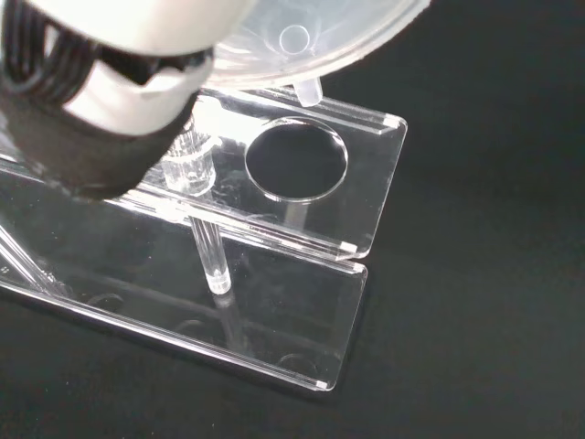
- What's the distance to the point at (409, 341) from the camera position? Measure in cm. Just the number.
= 38.7
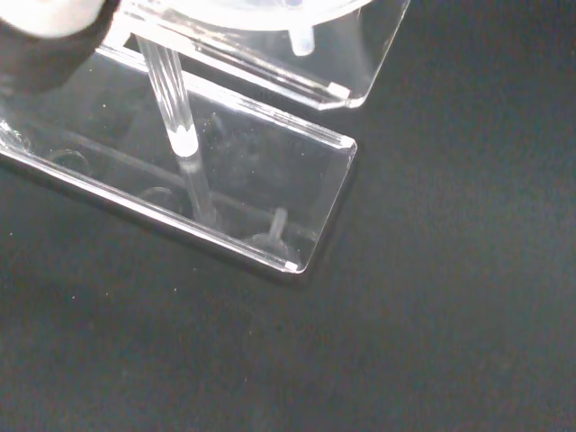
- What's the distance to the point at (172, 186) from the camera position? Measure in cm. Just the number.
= 33.9
